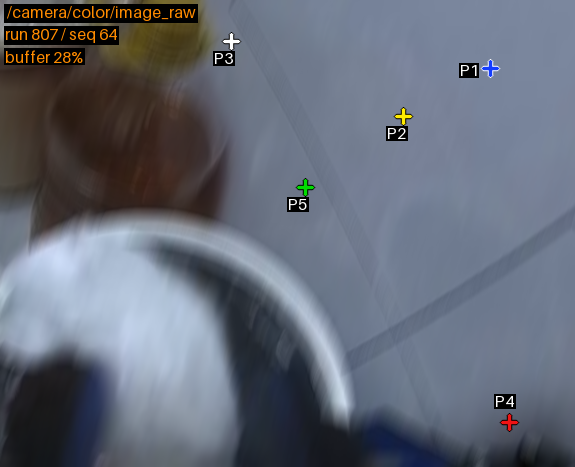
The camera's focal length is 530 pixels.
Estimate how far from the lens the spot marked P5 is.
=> Its depth is about 404 millimetres.
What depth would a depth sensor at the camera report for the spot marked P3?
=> Around 461 millimetres.
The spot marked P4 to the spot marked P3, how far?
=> Close to 383 millimetres.
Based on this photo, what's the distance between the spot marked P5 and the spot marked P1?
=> I get 184 millimetres.
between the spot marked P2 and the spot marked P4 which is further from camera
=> Farther: the spot marked P2
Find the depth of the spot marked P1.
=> Approximately 254 millimetres.
